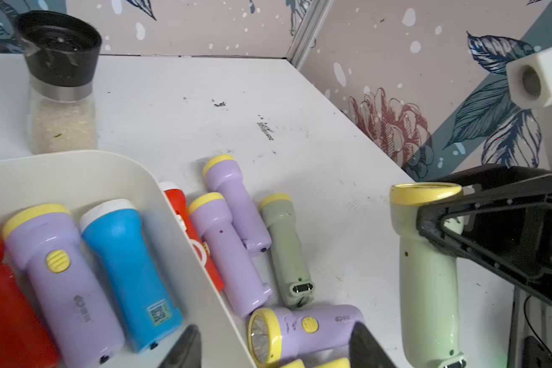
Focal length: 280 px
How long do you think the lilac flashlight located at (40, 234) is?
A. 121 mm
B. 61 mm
A. 121 mm
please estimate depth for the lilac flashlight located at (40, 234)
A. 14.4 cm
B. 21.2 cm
B. 21.2 cm
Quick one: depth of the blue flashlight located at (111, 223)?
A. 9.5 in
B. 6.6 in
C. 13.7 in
A. 9.5 in
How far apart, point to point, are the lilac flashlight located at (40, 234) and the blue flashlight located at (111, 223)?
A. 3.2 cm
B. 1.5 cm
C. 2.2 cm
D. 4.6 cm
D. 4.6 cm
